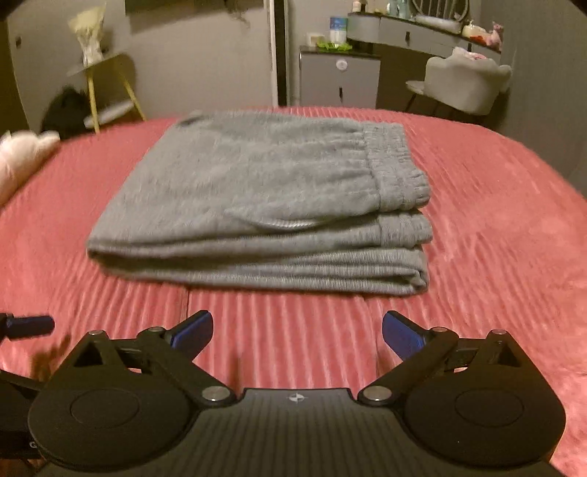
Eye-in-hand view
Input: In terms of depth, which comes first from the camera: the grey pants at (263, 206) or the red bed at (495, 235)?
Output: The grey pants
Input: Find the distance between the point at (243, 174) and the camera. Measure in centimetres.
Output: 27.8 cm
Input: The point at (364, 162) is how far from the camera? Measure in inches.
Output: 10.8 in
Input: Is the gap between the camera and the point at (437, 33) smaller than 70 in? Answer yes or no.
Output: Yes
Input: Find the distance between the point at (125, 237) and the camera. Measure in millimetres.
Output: 228 mm
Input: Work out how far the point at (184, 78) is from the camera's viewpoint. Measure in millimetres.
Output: 1504 mm
